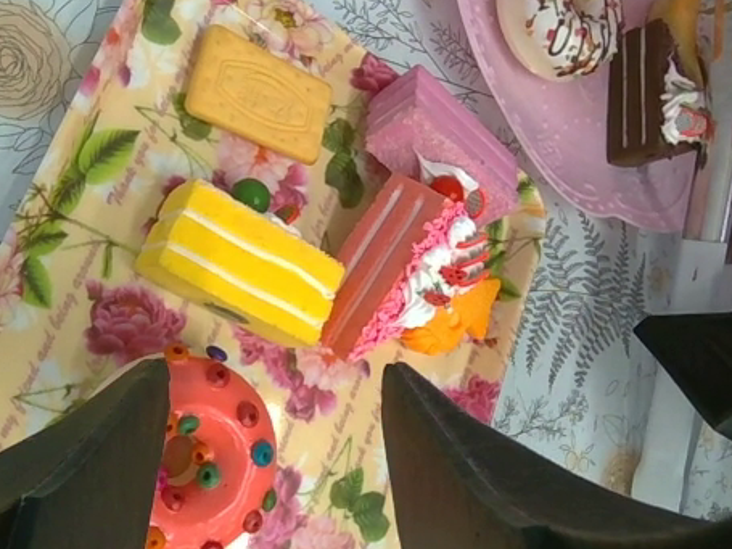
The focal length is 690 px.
Rotating the image by a full turn, which half holds the yellow cake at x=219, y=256, left or right? Answer: left
To push the yellow cake off the nearer of the photo's left and right edges, which side of it do I poke, left or right? Answer: right
